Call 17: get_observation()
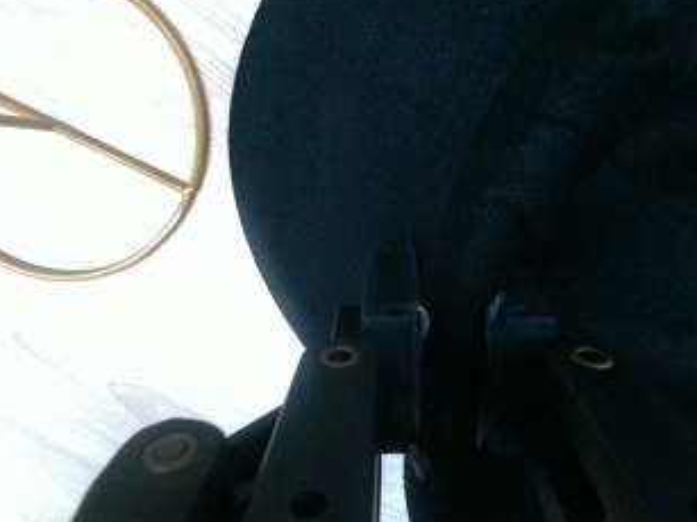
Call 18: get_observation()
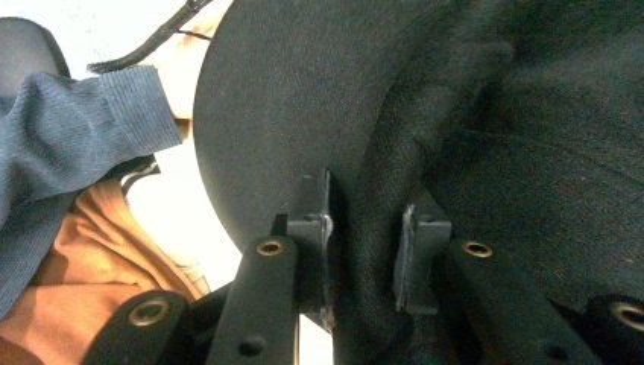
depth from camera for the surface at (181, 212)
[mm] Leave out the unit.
364
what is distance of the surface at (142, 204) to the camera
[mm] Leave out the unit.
391
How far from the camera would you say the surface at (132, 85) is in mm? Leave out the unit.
284
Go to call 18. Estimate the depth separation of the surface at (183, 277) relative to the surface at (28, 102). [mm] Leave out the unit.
124
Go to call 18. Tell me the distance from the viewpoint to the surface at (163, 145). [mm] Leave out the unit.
326
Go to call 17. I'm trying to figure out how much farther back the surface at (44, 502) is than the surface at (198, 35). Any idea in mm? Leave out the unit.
54
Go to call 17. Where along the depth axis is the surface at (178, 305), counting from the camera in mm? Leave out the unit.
273
